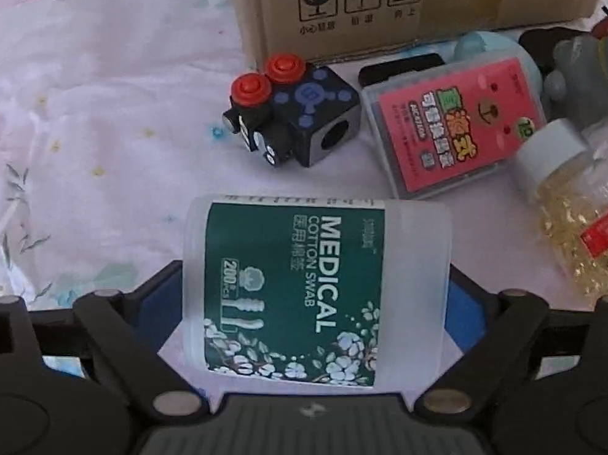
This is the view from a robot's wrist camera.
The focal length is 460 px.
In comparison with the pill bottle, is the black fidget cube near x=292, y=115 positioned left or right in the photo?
Left
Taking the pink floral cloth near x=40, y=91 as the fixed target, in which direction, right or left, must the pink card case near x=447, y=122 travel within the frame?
Left
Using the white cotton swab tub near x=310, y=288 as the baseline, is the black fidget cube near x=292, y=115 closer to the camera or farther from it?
Farther
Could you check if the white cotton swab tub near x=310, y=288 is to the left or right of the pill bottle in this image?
Left
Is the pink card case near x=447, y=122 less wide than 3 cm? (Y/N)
N
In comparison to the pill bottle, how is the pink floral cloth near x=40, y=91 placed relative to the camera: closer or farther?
Farther
